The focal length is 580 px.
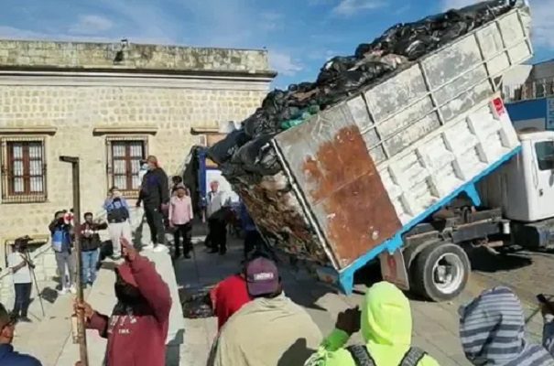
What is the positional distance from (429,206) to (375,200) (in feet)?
3.10

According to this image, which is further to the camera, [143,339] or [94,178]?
[94,178]

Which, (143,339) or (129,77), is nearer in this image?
(143,339)

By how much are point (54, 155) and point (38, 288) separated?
21.4ft

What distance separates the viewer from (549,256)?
1114 centimetres

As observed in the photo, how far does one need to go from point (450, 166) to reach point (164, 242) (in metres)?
5.27

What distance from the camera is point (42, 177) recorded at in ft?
61.8

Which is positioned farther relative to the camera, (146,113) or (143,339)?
(146,113)

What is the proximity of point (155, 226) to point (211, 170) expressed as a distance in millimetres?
6336

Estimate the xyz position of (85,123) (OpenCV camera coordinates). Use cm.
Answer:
(-626, -193, 1889)

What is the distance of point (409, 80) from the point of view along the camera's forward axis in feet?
23.6

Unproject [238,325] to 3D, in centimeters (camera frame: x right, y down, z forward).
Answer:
(-18, 65, 264)

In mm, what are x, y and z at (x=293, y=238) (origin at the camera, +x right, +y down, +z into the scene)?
(206, 694, 7234)

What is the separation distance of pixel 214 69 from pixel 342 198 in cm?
1413

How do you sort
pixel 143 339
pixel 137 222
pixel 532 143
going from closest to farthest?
pixel 143 339
pixel 532 143
pixel 137 222

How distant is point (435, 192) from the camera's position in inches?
291

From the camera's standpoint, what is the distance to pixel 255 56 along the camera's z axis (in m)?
20.3

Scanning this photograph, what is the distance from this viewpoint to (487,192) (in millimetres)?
9562

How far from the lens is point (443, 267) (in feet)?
26.8

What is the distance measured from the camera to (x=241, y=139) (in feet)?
25.3

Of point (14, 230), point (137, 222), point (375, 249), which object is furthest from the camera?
point (14, 230)

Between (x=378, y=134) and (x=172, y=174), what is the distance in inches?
526

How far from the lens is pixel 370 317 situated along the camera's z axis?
221 cm
